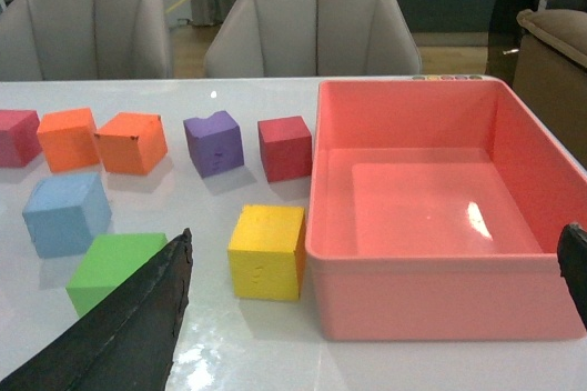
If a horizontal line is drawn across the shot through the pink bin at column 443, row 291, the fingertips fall above it.
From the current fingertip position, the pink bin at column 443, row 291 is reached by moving 3.2 in to the right, 7.5 in down and 6.0 in forward.
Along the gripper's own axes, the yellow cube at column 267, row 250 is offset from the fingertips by 2.1 in to the left, 7.8 in down and 8.0 in forward.
